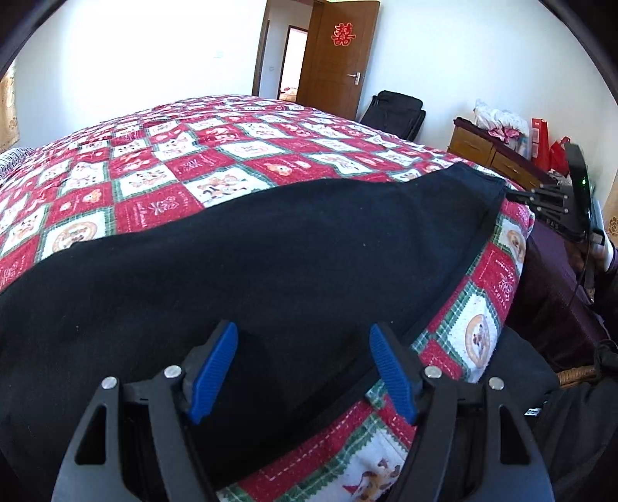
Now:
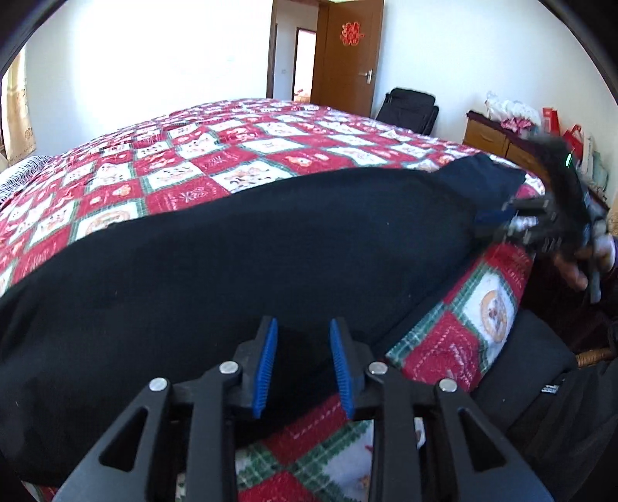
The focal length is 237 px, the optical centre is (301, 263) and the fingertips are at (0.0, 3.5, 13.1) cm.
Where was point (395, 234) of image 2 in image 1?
[373, 253]
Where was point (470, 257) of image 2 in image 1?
[455, 279]
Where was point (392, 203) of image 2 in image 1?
[375, 221]
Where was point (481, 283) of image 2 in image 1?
[466, 307]
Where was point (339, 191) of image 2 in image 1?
[318, 207]
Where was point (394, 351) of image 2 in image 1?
[374, 389]
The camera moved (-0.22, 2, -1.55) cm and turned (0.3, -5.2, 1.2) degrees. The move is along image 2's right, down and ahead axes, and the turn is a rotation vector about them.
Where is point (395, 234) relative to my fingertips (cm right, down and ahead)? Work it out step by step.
In image 1: (373, 253)
Lens distortion: too large to triangulate
Depth ≈ 18.7 cm
Right of the camera ≈ 7.9 cm
Down from the camera ≈ -2.4 cm
From the fingertips = (right, down, depth) - fingertips = (7.9, -2.4, 18.7) - (0.0, 3.5, 13.1) = (7.9, -5.9, 5.6) cm
Between the fingers? no
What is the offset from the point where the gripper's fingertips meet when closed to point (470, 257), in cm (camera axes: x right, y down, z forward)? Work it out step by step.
In image 1: (455, 279)
Lens distortion: too large to triangulate
Depth ≈ 19.7 cm
Right of the camera ≈ 17.2 cm
Down from the camera ≈ -0.6 cm
From the fingertips = (right, down, depth) - fingertips = (17.2, -0.6, 19.7) - (0.0, 3.5, 13.1) = (17.2, -4.1, 6.6) cm
Between the fingers? no
